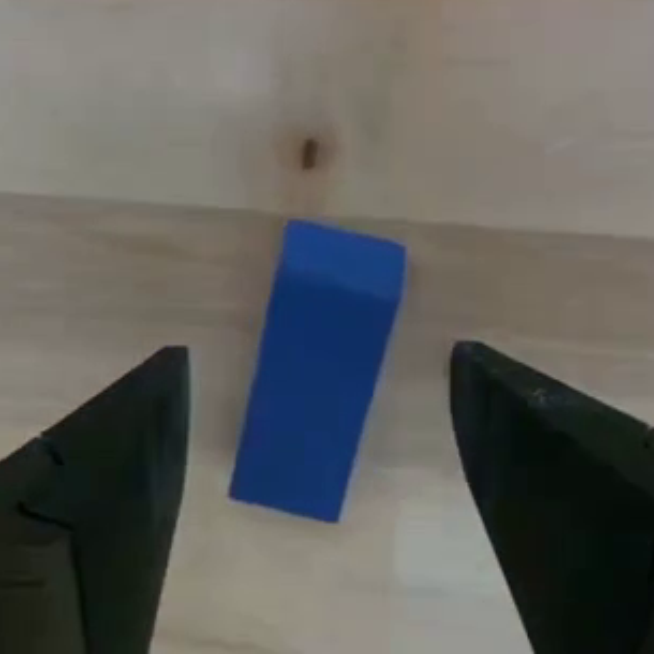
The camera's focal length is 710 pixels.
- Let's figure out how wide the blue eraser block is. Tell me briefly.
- 1.8 centimetres or so.
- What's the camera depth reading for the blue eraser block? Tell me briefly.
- 10.3 centimetres, roughly.
